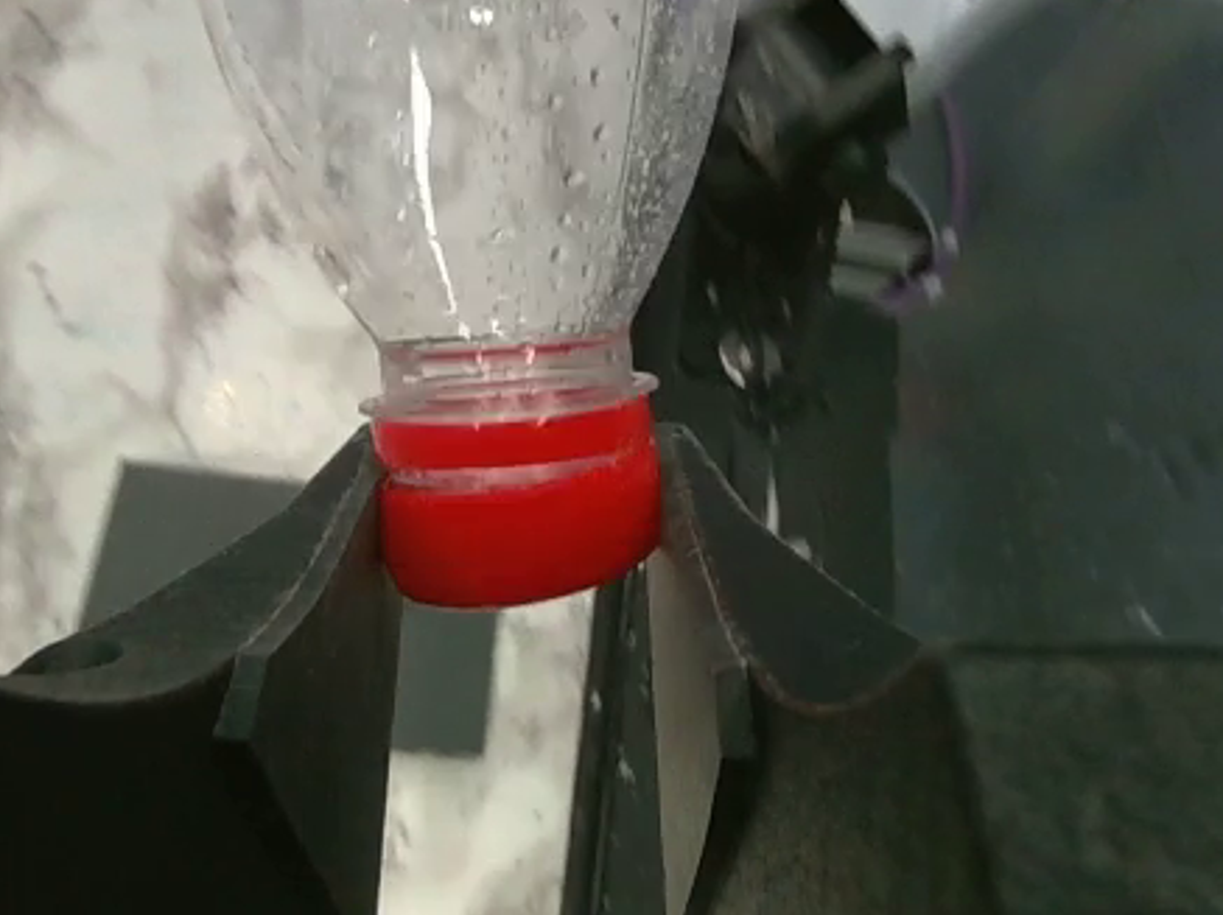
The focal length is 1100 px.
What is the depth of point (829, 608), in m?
0.09
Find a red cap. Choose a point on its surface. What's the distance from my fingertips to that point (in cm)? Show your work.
Where the fingertips would meet: pixel (530, 452), depth ~ 14.9 cm
Red cap: pixel (499, 510), depth ~ 11.4 cm
Forward = object depth - fingertip depth = 11.4 - 14.9 = -3.5 cm
Right of the fingertips ~ -0.2 cm
Down from the fingertips ~ 0.2 cm
Distance = sqrt(forward**2 + right**2 + down**2) = sqrt((-3.5)**2 + (-0.2)**2 + 0.2**2) = 3.5 cm
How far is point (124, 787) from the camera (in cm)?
5.3
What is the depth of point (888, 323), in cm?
57.4
